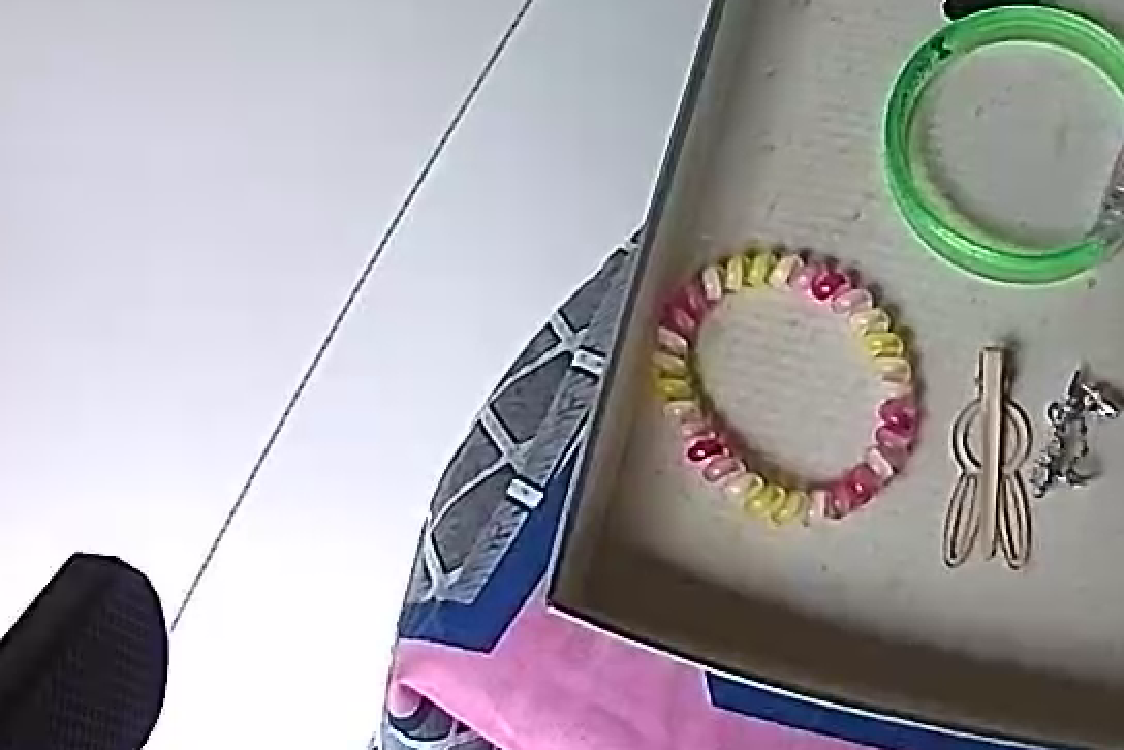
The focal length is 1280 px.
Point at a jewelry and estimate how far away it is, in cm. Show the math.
Location: (763, 267)
Opposite edges: (680, 431), (903, 334)
Apparent size = √((903 - 680)² + (431 - 334)²) = 243 px
Real size ≈ 6.2 cm
Distance = focal length × real size / apparent size = 1280 × 6.2 / 243 = 32.7 cm
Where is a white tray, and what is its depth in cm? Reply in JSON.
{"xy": [1085, 649], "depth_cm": 29.5}
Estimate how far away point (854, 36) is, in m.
0.361
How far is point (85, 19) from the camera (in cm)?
108.7
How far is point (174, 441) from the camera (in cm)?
94.7
